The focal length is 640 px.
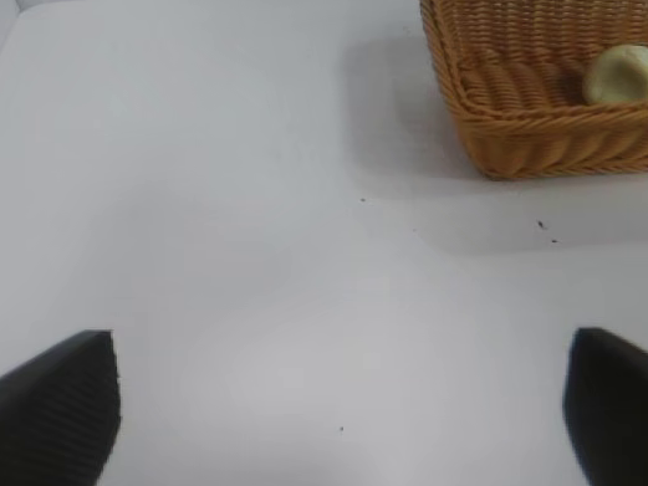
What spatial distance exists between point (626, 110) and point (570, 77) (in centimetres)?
14.3

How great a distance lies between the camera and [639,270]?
39.9cm

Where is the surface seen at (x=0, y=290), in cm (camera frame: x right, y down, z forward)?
(-20.4, 3.0, 41.8)

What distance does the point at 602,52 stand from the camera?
503 mm

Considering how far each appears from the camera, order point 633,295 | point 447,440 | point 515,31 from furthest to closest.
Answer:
point 515,31 > point 633,295 > point 447,440

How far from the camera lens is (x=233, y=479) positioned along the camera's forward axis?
33.5cm

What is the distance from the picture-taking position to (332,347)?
37.8cm

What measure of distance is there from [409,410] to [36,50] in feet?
1.522

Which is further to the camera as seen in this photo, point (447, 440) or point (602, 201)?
point (602, 201)

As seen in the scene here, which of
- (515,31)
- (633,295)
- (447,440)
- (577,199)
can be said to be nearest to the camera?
(447,440)

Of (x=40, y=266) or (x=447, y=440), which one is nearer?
(x=447, y=440)

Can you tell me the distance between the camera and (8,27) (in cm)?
60.8

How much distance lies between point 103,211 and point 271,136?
0.135 m

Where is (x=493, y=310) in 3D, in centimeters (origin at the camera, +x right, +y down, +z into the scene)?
(10.3, 4.1, 38.7)

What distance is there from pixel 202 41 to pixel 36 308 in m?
0.288

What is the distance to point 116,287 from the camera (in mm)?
415

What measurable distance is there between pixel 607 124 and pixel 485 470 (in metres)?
0.211

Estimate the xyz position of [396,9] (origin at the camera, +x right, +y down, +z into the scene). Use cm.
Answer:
(6.7, -21.7, 59.4)

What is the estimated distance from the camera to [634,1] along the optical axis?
497 mm

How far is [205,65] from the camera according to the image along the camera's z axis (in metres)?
0.558

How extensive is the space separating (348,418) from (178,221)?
18.5 centimetres

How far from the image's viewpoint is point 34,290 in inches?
16.39

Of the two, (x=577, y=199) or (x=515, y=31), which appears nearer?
(x=577, y=199)
